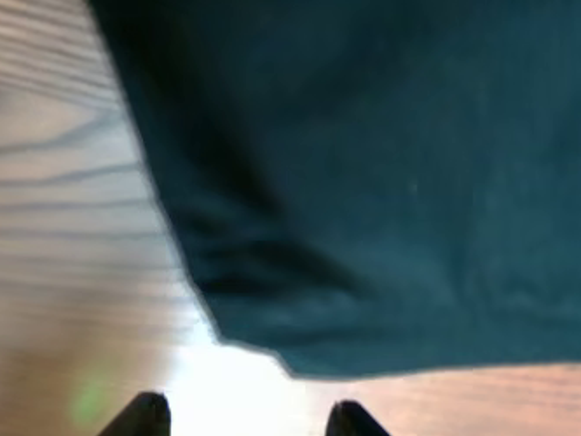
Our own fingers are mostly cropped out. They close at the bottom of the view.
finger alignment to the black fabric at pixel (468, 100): right: 2.2in, then up: 1.5in
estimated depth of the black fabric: 5.5in
